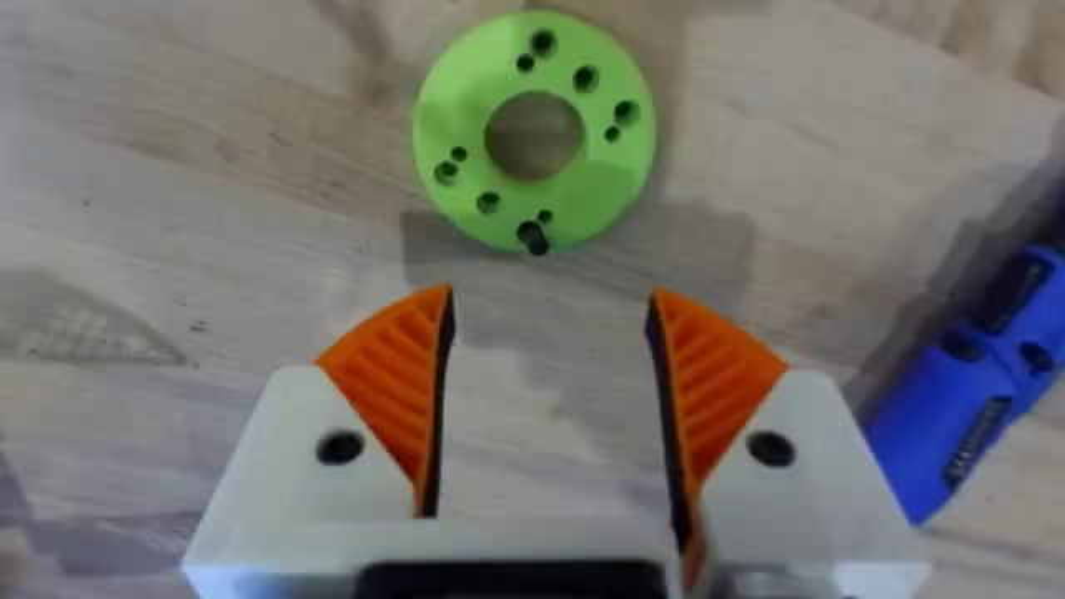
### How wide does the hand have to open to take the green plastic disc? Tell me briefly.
Looks like 0.088 m.

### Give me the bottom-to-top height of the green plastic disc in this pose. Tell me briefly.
It stands 0.020 m high.

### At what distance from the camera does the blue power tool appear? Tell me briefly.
Roughly 0.272 m from the viewpoint.

